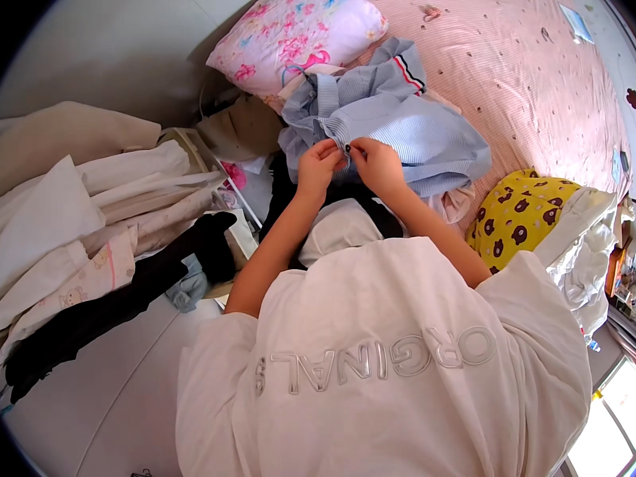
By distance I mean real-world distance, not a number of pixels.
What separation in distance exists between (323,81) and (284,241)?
36.8cm

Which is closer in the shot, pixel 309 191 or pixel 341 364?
pixel 341 364

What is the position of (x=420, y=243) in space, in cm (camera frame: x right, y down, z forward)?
(10.3, 0.5, 23.1)

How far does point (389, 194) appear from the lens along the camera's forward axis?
0.329 m

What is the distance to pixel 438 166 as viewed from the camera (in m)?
0.472

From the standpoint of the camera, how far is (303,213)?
1.178 feet

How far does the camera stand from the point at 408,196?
32.3cm

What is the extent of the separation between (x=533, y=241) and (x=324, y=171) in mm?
449

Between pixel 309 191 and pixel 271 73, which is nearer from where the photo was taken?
pixel 309 191

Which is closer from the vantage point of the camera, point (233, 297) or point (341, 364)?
point (341, 364)

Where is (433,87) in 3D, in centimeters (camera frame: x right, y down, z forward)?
(31.6, -43.5, 53.7)

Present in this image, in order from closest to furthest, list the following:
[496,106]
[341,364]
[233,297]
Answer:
1. [341,364]
2. [233,297]
3. [496,106]

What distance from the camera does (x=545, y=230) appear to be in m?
0.335

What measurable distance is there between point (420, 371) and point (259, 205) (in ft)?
3.681

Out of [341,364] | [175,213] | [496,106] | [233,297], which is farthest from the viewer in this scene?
[496,106]

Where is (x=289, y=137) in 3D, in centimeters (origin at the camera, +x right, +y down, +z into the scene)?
(-7.5, -25.9, 58.5)

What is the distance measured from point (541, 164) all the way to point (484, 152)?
0.470m

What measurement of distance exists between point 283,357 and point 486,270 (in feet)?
1.065

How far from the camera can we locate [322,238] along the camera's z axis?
34.9 centimetres

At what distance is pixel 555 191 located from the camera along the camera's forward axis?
13.99 inches

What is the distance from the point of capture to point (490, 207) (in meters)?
0.565

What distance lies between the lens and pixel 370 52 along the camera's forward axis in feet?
1.705

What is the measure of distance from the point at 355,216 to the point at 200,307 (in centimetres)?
74.9
